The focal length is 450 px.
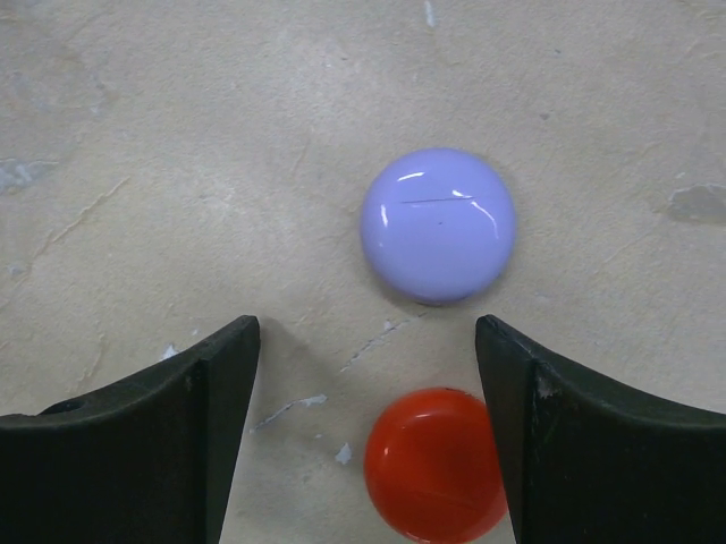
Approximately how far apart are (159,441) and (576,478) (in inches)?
2.95

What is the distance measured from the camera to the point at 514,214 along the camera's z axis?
141 mm

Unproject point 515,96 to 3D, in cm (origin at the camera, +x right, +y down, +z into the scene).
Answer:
(5.0, -6.3, 15.3)

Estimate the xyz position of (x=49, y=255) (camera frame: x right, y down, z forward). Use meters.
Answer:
(-0.115, -0.008, 0.158)

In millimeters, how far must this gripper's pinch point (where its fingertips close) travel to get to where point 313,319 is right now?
20

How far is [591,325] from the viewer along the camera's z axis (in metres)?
0.154

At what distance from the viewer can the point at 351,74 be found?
0.507ft

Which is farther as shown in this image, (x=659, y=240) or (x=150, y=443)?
(x=659, y=240)

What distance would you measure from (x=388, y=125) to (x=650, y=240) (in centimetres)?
9.9

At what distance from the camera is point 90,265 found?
158mm

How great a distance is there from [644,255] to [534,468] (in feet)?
0.310

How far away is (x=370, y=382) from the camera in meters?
0.156

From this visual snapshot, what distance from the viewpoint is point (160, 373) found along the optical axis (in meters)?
0.094

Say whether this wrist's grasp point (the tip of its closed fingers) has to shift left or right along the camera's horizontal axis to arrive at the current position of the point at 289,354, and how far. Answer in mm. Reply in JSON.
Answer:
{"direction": "left", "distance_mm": 27}

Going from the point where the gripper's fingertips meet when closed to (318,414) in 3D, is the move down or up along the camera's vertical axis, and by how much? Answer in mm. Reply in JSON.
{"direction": "down", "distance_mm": 32}

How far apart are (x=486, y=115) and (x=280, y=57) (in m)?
0.074

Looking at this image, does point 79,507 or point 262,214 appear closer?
point 79,507

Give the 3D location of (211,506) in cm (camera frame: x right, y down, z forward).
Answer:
(-3.8, 5.5, 10.6)

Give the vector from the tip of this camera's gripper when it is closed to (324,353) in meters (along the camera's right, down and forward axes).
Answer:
(-0.015, 0.010, 0.006)

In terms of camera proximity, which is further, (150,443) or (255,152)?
(255,152)

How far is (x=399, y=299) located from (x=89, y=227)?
11.4 centimetres

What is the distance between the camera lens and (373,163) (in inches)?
6.09

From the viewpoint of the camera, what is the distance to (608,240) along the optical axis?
0.502 feet

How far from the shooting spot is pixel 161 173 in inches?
6.17

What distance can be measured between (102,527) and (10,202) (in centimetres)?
14.2
